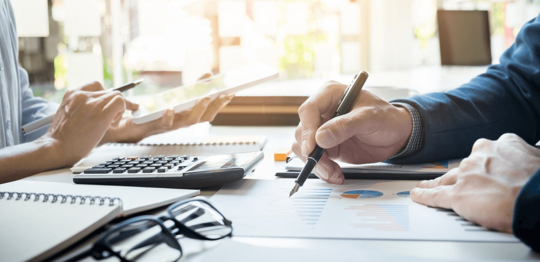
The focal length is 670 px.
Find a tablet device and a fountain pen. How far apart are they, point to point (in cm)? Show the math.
Tablet device: at (201, 91), depth ≈ 89.7 cm
Fountain pen: at (339, 111), depth ≈ 65.9 cm
Offset across the image ≈ 16.5 cm
Depth offset = 89.7 − 65.9 = 23.8 cm
Total distance = √(offset across the image² + depth offset²) = √(16.5² + 23.8²) = 29.0 cm
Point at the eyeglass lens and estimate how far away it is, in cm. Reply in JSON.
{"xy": [202, 219], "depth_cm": 51.4}
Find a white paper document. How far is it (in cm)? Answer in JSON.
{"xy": [342, 211], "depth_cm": 54.8}
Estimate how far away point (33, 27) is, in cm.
113.9
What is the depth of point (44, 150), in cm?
71.2
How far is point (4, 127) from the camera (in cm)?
88.4
